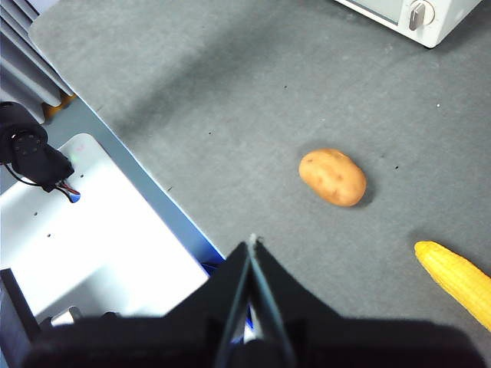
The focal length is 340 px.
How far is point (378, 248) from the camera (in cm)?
43.5
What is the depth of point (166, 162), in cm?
54.5
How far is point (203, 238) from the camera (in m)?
0.50
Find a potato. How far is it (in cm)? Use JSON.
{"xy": [326, 169], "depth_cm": 43.2}
